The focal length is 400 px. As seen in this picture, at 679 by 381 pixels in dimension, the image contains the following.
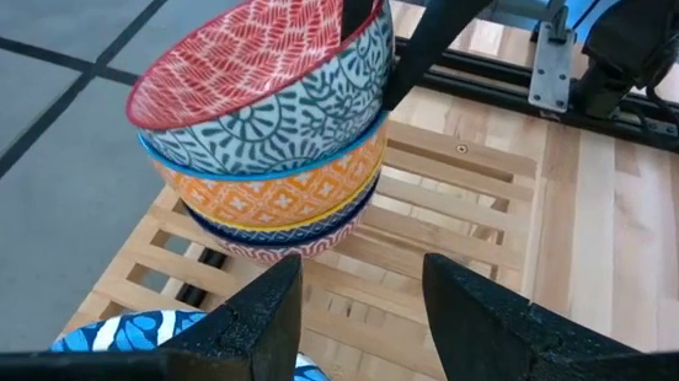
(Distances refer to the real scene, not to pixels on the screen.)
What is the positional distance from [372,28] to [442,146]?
19.4 cm

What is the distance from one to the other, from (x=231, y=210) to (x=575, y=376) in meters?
0.133

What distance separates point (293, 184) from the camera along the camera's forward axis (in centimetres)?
15.3

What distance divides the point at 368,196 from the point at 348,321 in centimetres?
8.6

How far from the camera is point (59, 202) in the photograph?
4.635 ft

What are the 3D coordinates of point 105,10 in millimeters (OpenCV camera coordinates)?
(-1228, -944, 2058)

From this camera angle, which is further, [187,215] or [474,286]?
[187,215]

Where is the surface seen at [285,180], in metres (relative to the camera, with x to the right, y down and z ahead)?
(-0.020, -0.004, 0.150)

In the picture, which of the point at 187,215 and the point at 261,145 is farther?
the point at 187,215

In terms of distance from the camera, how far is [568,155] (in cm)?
53.4

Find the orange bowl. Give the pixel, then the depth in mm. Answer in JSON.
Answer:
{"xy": [287, 193], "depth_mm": 156}

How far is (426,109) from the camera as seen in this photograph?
57.3 cm

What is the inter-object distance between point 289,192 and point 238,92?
0.062m

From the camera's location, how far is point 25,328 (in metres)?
1.159

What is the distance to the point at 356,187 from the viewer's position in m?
0.179

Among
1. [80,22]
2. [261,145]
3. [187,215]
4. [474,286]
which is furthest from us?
[80,22]

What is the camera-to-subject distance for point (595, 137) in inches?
21.78

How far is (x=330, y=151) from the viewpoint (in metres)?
0.150
